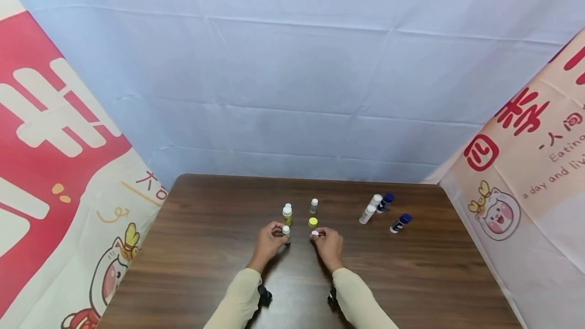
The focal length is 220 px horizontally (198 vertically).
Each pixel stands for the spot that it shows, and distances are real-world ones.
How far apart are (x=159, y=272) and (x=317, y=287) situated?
0.430 metres

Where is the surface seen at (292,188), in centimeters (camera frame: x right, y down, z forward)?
(2.3, 11.0, 88.3)

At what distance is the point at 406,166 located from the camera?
29.56 inches

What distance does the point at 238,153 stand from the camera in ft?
2.484

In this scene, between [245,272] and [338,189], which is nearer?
[245,272]

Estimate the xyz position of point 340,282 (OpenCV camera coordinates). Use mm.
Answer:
(118, 288, 478)

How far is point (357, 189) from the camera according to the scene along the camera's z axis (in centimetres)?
84.4

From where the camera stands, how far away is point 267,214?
77.3 cm

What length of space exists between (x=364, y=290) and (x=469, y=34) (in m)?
0.592

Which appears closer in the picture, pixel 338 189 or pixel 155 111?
pixel 155 111

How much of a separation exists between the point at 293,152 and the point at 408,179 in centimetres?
46.1

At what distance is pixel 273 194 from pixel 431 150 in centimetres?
56.2

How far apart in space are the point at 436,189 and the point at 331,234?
0.532 metres

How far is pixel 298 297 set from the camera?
559mm

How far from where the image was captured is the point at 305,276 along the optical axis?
1.941 ft

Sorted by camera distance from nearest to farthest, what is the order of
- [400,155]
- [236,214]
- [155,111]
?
[155,111], [400,155], [236,214]

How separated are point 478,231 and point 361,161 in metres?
0.398

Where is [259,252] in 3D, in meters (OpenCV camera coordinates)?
(-0.067, 0.243, 0.538)

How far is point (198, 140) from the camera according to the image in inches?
28.13

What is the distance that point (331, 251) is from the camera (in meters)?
0.538

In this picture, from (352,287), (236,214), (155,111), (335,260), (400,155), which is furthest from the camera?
(236,214)

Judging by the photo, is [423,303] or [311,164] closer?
[423,303]

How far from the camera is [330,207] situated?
76.5 cm
